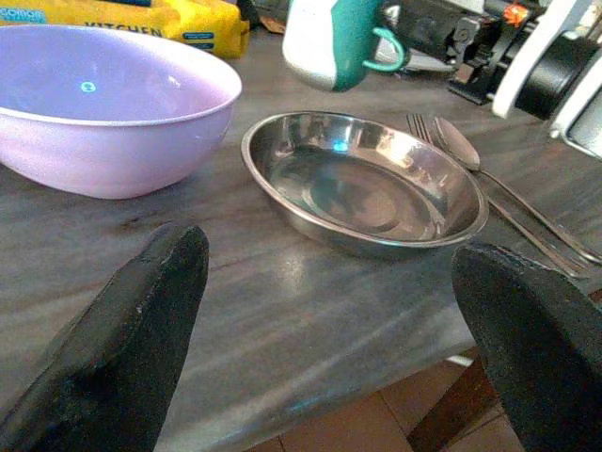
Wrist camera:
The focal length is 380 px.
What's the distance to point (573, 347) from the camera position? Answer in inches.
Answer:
I'd estimate 2.4 in.
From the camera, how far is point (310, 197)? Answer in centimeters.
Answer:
Point (310, 197) sits about 23.6 cm away.
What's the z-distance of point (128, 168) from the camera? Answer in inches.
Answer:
It's 6.3 in away.
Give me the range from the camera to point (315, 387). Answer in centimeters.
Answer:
Roughly 14.8 cm.
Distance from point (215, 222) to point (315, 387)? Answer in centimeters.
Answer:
About 10.2 cm.
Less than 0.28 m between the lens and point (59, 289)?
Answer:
Yes.
